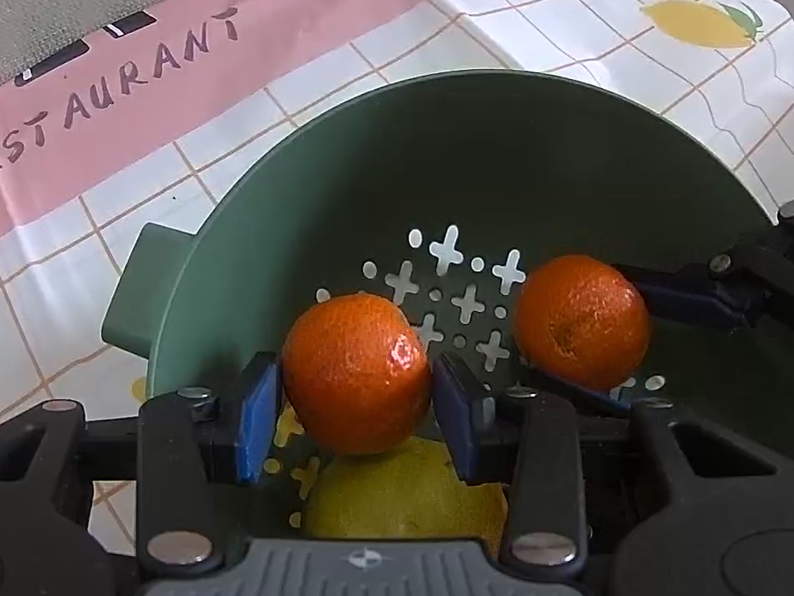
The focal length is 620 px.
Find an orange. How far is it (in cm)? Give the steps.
Location: (353, 361)
Endpoints: (344, 296), (368, 453)
Size in pixels = sqrt((368 - 344)**2 + (453 - 296)**2) = 159 px
True size ~ 3.8 cm
Distance = focal length * true size / size in pixels = 620 * 3.8 / 159 = 14.8 cm
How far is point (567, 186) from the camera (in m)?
0.215
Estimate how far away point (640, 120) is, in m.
0.186
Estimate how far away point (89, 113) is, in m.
0.272
